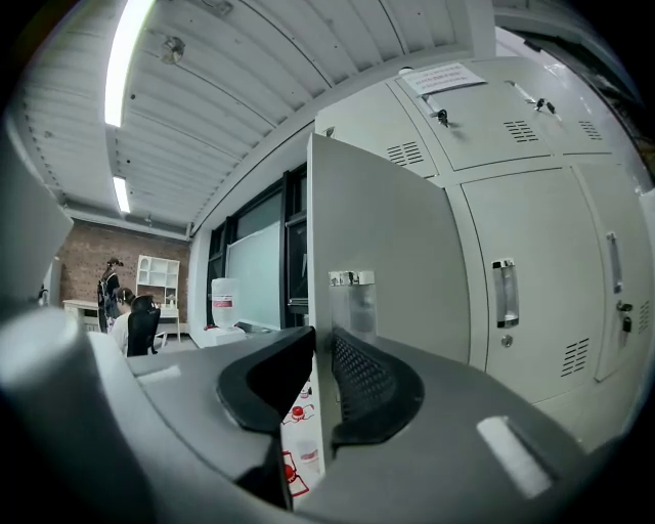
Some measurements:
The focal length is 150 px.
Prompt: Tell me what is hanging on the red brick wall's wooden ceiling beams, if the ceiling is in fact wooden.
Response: The ceiling is white and ribbed, not wooden.

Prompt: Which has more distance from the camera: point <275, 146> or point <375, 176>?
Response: point <275, 146>

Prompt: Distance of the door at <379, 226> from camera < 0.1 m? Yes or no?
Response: no

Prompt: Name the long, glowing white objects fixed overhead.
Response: Ceiling lights.

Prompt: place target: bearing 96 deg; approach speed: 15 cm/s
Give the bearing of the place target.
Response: 96 deg

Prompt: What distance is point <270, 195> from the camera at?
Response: 2.03 m

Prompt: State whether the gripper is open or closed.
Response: The gripper looks nearly closed, with its jaws around the edge of a door panel.

